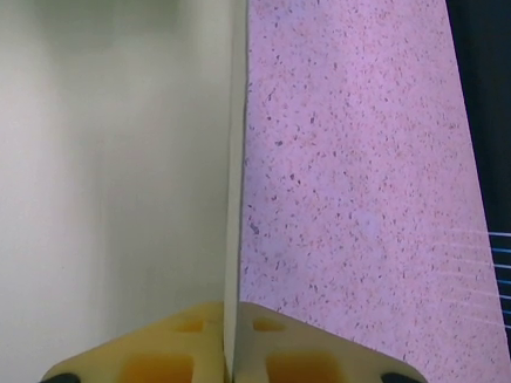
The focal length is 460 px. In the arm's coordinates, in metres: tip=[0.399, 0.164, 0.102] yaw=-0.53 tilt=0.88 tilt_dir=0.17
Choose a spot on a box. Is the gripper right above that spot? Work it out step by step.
Box: pixel (46, 105)
Where the gripper would land: (77, 276)
Error right in the image: about -0.007 m
Error up in the image: about 0.054 m
Image right, in the arm's axes = (cos(yaw), sin(yaw)) = (cos(-0.53), sin(-0.53)) = (0.863, -0.506)
Image up, in the arm's axes = (-sin(yaw), cos(yaw)) = (0.506, 0.863)
Move = error right * image right + error up * image up = -0.007 * (0.863, -0.506) + 0.054 * (0.506, 0.863) = (0.021, 0.050) m
Target = tip + move = (0.399, 0.164) + (0.021, 0.050) = (0.420, 0.214) m
Length of the move = sqrt(0.021^2 + 0.050^2) = 0.054 m
Lined up (within 0.02 m)? 0.054 >= 0.02, so no
